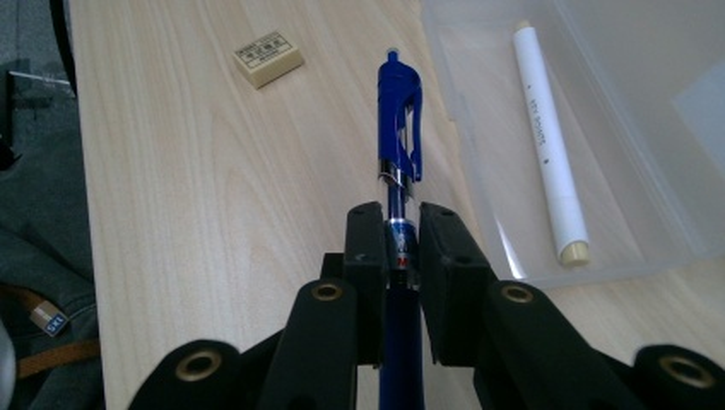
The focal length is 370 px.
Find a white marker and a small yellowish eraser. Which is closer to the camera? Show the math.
White marker: pixel (563, 200), depth ≈ 16.1 cm
Small yellowish eraser: pixel (271, 57), depth ≈ 20.5 cm
Depths: 16.1 < 20.5
Closer: white marker
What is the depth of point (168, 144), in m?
0.194
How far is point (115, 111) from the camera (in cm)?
20.4
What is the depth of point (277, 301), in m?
0.156
